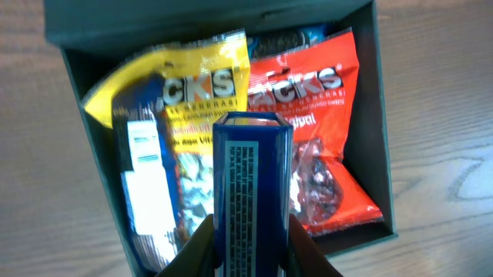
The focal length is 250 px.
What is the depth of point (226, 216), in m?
0.07
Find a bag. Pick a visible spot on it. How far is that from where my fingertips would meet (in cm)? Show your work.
Where the fingertips would meet: pixel (246, 227), depth ≈ 9.5 cm
Bag: pixel (303, 80), depth ≈ 18.7 cm
Forward = object depth − fingertip depth = 18.7 − 9.5 = 9.2 cm
Right of the fingertips ≈ 4.2 cm
Down from the fingertips ≈ -7.8 cm
Straight-line distance = √(forward² + right² + down²) = √(9.2² + 4.2² + (-7.8)²) = 12.8 cm
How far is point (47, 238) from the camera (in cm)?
22.4
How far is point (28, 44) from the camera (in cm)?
19.8
